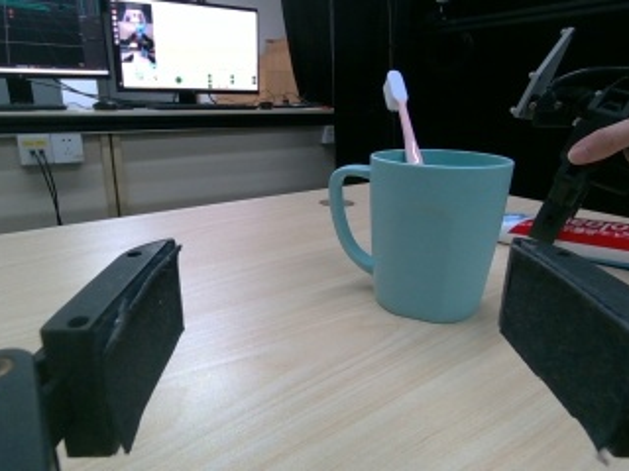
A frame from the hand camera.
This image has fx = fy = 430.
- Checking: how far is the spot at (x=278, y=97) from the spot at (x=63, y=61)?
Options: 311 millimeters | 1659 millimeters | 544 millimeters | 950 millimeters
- 950 millimeters
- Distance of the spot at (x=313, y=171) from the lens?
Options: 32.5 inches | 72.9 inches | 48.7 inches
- 72.9 inches
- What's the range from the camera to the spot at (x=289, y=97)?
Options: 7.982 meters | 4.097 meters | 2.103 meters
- 2.103 meters
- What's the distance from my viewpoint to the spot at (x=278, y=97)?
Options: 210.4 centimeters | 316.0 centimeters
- 210.4 centimeters
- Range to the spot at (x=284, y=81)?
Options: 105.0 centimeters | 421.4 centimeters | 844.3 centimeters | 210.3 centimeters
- 210.3 centimeters
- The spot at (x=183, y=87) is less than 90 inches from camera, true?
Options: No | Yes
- Yes
